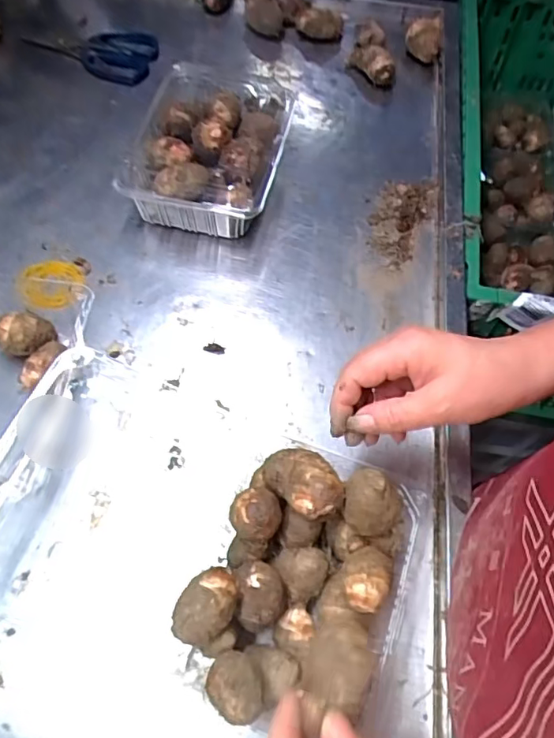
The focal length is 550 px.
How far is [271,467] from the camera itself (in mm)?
355

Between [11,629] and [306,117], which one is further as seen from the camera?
[306,117]

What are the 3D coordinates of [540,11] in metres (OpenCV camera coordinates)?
(0.356, -0.484, 0.738)

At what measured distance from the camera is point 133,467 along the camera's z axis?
0.412 meters

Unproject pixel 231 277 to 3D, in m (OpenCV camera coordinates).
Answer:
(-0.041, -0.082, 0.490)

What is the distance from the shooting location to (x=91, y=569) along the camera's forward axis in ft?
1.232

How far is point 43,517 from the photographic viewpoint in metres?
0.392

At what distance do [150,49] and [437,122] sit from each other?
0.327 meters

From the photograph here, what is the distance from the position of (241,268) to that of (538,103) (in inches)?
25.54

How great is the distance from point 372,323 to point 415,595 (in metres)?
0.222

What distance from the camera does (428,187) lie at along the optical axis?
543 millimetres

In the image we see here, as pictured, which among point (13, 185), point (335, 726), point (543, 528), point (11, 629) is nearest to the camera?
point (543, 528)

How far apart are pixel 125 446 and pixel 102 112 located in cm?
37.0

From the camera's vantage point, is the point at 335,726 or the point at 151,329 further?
the point at 151,329

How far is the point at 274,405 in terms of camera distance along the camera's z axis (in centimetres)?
43.9

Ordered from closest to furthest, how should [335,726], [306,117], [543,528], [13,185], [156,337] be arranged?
1. [543,528]
2. [335,726]
3. [156,337]
4. [13,185]
5. [306,117]

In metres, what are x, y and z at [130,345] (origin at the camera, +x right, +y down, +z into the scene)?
(-0.122, -0.019, 0.454)

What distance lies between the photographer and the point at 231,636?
30.8 cm

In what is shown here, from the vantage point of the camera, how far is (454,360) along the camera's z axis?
0.307 m

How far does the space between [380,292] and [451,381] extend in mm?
203

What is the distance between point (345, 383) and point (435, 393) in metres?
0.052

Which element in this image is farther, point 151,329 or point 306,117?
point 306,117

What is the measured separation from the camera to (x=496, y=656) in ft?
0.726
